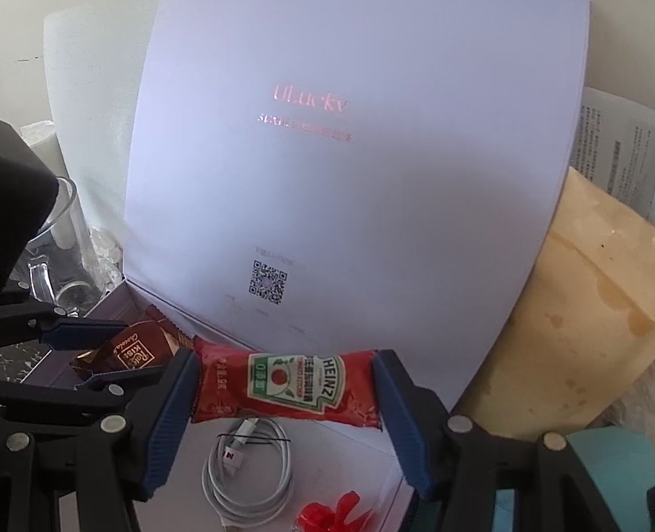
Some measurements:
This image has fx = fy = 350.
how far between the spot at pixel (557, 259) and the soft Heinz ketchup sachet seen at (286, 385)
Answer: Approximately 11.7 cm
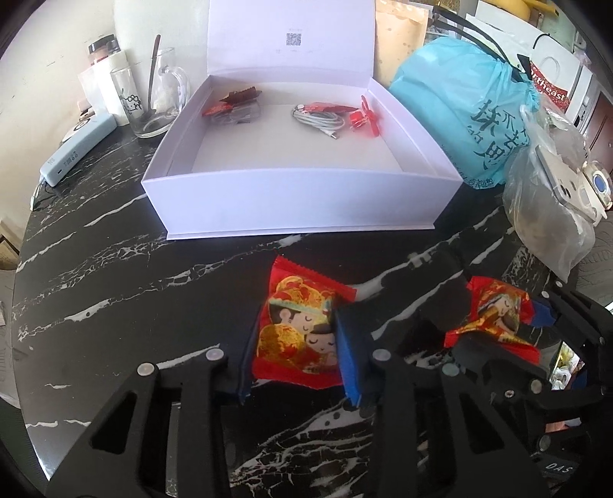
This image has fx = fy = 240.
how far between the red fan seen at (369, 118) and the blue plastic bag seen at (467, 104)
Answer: Approximately 12.1 cm
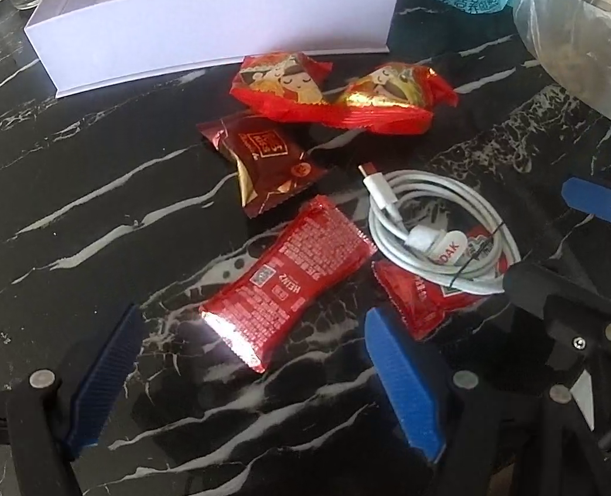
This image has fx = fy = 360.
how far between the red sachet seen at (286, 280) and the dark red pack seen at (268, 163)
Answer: Approximately 5.3 cm
